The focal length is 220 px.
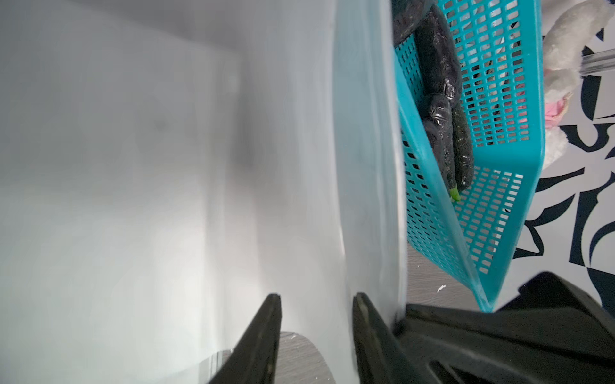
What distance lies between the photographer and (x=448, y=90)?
27.5 centimetres

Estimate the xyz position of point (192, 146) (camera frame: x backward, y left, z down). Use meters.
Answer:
(-0.145, 0.081, -0.024)

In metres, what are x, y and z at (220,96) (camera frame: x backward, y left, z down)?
(-0.151, 0.065, -0.058)

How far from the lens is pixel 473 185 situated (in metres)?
0.35

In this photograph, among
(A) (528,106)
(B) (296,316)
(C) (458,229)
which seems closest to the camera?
(C) (458,229)

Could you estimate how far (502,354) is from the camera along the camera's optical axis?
0.228 feet

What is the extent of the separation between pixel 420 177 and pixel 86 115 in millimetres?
207

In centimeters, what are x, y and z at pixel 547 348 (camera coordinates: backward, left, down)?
(-7.0, -7.6, 5.0)

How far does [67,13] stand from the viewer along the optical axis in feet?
0.35

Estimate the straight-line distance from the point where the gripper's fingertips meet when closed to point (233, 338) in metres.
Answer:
0.13

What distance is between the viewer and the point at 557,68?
39.3 cm

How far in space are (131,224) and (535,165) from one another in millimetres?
493

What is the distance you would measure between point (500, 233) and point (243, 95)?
1.178 ft

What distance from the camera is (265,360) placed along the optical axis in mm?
70

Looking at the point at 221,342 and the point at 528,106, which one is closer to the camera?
the point at 221,342

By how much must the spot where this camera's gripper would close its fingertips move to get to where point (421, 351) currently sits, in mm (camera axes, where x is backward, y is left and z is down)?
(15, -40, 8)

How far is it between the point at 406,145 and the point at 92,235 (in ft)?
0.63

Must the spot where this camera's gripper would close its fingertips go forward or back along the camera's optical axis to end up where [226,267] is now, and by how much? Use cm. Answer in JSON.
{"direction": "forward", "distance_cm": 7.3}

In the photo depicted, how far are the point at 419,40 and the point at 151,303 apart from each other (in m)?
0.36

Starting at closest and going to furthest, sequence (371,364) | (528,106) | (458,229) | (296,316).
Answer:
1. (371,364)
2. (458,229)
3. (296,316)
4. (528,106)

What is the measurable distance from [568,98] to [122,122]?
26.04 inches

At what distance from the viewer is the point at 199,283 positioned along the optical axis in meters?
0.16

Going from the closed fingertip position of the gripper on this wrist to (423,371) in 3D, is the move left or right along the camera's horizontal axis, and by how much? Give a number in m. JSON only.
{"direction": "right", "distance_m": 0.042}

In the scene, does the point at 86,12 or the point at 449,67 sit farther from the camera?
the point at 449,67

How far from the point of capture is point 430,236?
23.0 cm

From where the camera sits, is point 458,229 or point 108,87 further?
point 458,229

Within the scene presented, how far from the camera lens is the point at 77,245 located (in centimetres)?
11.8
